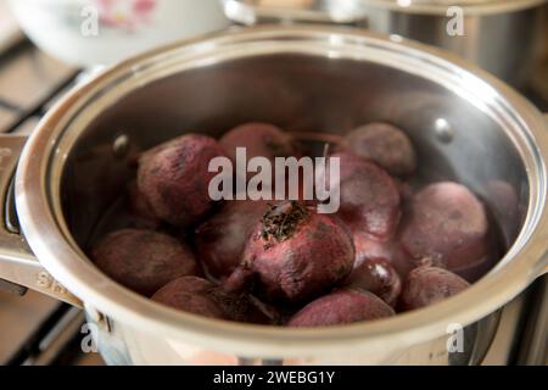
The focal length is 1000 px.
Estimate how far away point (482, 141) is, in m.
0.633
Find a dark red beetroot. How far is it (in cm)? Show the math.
Position in the image: (213, 301)
Endpoints: (160, 289), (277, 316)
Apparent size = √((277 - 160)² + (316 - 289)²) = 120 px
Physical size ≈ 6.5 cm
Depth = focal length × physical size / apparent size = 1000 × 6.5 / 120 = 54.2 cm
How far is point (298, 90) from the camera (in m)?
0.706
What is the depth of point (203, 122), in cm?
69.9
